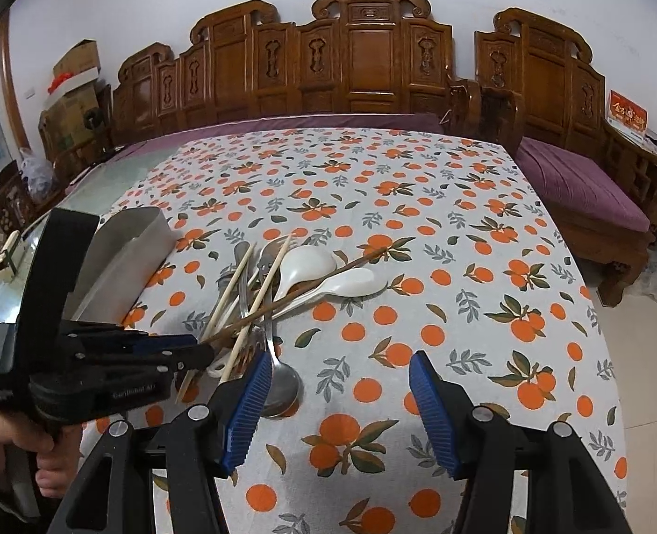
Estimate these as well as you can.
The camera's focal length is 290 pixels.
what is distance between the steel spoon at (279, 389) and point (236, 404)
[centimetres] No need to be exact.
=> I get 12 cm.
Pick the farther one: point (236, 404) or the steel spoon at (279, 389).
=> The steel spoon at (279, 389) is further.
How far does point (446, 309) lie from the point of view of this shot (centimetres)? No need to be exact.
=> Somewhere near 25 cm.
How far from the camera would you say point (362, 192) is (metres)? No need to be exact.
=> Roughly 0.40 m.
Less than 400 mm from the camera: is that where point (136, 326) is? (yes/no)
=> yes
